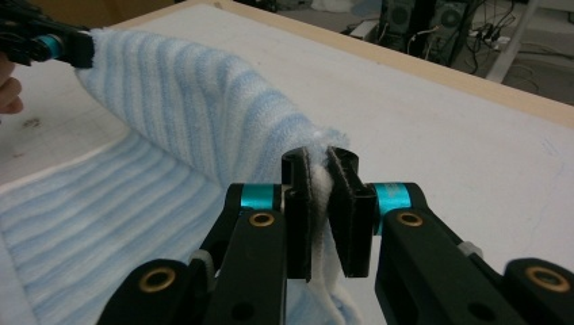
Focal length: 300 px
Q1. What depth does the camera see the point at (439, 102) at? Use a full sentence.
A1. The depth of the point at (439, 102) is 29.6 centimetres.

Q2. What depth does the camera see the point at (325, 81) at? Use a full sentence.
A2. The depth of the point at (325, 81) is 33.5 centimetres.

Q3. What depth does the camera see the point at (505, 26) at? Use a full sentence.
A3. The depth of the point at (505, 26) is 171.7 centimetres.

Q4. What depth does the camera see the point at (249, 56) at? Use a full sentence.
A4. The depth of the point at (249, 56) is 39.5 centimetres.

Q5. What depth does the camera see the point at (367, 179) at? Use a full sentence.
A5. The depth of the point at (367, 179) is 23.3 centimetres.

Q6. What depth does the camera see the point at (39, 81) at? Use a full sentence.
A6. The depth of the point at (39, 81) is 38.2 centimetres.

